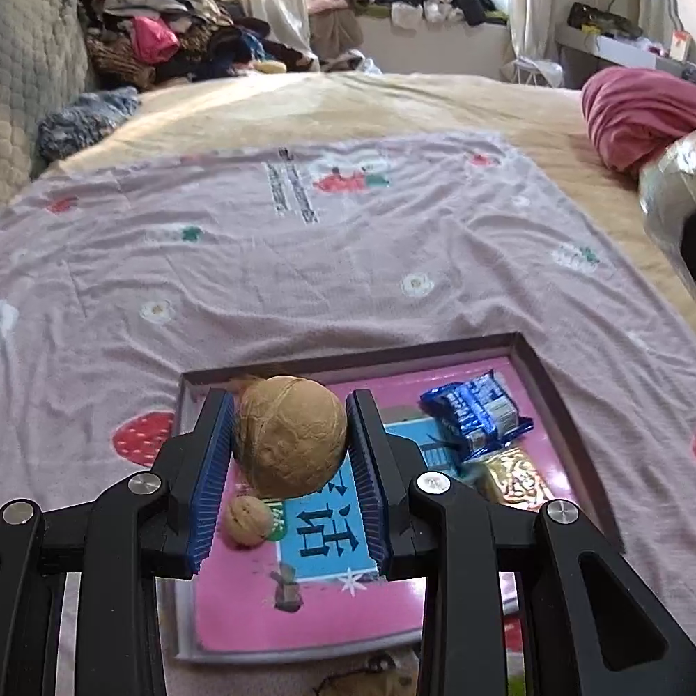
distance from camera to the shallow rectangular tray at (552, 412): 30.2 cm
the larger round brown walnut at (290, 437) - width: 3.1 cm
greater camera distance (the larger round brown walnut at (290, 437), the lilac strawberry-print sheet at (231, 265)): the lilac strawberry-print sheet
